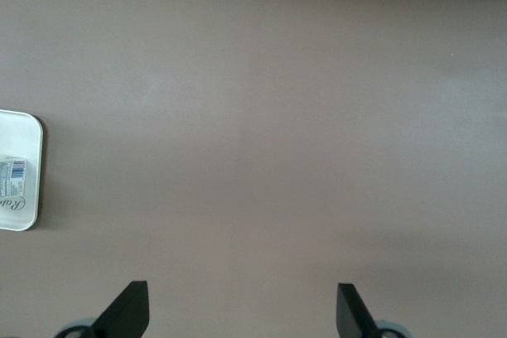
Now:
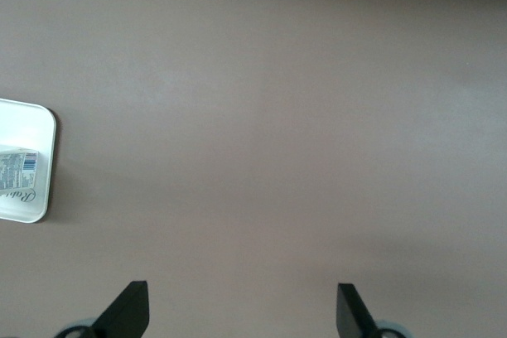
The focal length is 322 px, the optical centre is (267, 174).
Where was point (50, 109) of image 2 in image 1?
[36, 117]
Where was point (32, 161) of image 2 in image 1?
[20, 169]
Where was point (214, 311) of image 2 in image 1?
[208, 312]
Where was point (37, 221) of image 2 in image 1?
[28, 229]
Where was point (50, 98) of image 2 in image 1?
[36, 105]
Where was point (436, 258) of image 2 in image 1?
[429, 251]
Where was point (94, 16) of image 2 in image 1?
[75, 21]
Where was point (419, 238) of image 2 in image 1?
[411, 231]
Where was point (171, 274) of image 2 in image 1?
[164, 277]
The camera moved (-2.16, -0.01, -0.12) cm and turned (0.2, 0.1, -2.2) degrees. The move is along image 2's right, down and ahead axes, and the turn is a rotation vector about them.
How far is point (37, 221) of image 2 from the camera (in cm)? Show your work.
Same point in image 1: (28, 229)
Lens distortion: small
Without the rotation = (28, 229) rotated by (-0.2, -0.1, 2.2) degrees = (25, 221)
Shift in x = 25 - 37 = -12 px
Pixels from centre = 25 - 267 = -242 px
Depth = (focal length * move right - pixels from centre * move ahead) / shift = (322 * (-2.16) - (-242) * (-0.12)) / (-12) = (-695.52 - 29.04) / (-12) = -724.56 / (-12) = 60.4 cm
